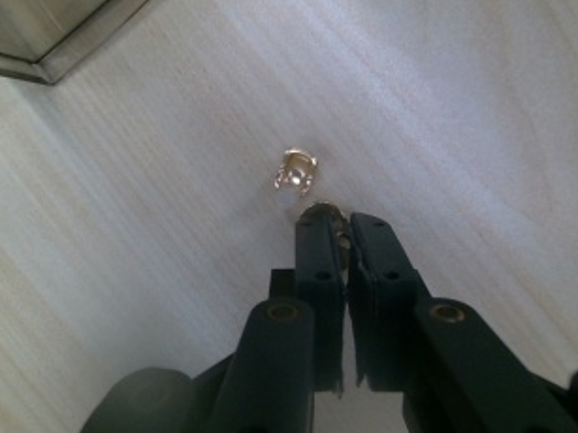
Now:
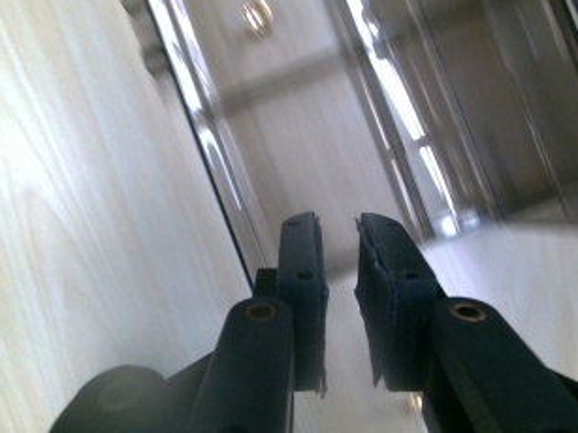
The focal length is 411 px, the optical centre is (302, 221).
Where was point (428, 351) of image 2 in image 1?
on the gripper
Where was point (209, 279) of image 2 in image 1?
out of view
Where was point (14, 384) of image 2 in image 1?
out of view
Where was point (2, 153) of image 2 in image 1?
out of view
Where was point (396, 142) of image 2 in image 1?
out of view
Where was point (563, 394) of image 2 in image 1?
on the gripper
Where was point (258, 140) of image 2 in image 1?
out of view
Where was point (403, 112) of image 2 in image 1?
out of view
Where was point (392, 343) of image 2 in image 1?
on the gripper
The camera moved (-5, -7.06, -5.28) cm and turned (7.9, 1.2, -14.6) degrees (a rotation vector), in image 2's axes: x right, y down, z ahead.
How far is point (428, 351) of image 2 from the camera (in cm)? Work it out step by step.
Match in image 1: it moves with the camera, so can't triangulate
Depth by eye ≈ 7.5 cm
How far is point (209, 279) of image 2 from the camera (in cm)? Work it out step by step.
Match in image 1: out of view, so can't triangulate
Depth by eye ≈ 16.9 cm
